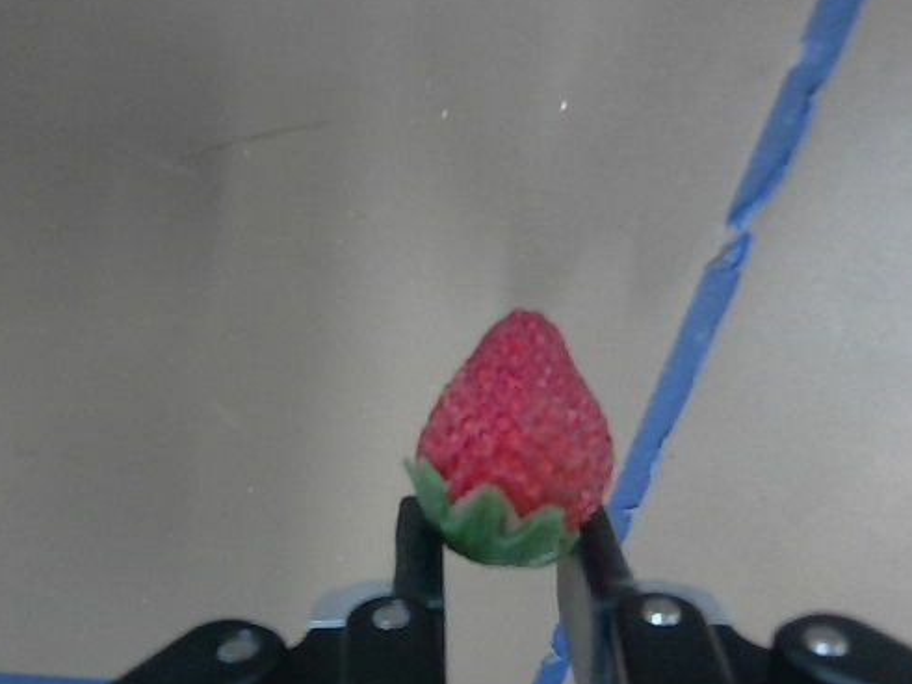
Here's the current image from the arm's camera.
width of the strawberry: 3 centimeters
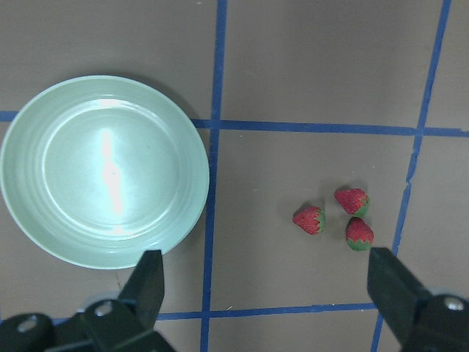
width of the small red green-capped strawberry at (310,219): 3 centimeters
